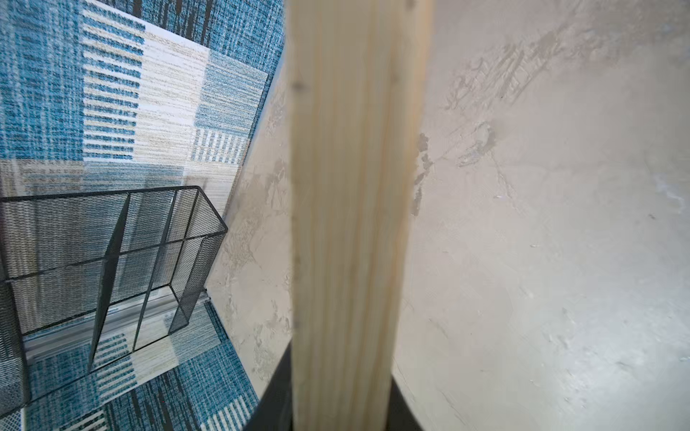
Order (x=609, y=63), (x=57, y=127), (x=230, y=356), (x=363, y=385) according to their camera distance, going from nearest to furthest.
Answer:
(x=363, y=385)
(x=609, y=63)
(x=57, y=127)
(x=230, y=356)

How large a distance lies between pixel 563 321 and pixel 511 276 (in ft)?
0.172

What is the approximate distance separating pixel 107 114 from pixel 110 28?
0.112 meters

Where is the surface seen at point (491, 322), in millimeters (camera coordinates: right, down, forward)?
(175, 117, 264)

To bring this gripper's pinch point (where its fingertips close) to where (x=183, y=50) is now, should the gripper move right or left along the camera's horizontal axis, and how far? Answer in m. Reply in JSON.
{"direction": "left", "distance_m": 0.227}

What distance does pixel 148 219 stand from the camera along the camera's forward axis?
0.469m

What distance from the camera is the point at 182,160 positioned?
0.478 m

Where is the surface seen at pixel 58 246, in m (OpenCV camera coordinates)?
(-0.480, 0.063, 0.423)

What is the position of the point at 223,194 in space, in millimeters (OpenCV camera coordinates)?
(-265, -33, 590)

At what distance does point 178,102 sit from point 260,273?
339 millimetres

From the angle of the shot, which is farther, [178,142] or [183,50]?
[178,142]

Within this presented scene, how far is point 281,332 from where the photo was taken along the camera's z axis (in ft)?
1.627

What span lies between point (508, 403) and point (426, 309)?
0.114 meters

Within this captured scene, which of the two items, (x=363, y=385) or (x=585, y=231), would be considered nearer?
(x=363, y=385)

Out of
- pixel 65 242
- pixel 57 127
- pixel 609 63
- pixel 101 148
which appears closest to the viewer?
pixel 609 63

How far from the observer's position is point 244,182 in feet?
1.779

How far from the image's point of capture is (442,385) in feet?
0.990

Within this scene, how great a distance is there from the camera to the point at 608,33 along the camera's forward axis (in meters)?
0.198

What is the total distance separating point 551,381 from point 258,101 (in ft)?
1.902

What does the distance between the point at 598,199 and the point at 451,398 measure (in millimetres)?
256

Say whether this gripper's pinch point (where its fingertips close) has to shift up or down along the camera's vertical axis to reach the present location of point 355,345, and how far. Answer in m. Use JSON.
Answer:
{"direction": "up", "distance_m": 0.023}

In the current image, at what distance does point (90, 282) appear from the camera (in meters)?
0.499

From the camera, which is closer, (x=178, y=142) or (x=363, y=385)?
(x=363, y=385)

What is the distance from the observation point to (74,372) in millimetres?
514

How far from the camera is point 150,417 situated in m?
0.522

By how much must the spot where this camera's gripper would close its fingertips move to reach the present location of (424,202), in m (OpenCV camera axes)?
(0.115, -0.058, 0.205)

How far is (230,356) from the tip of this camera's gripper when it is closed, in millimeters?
741
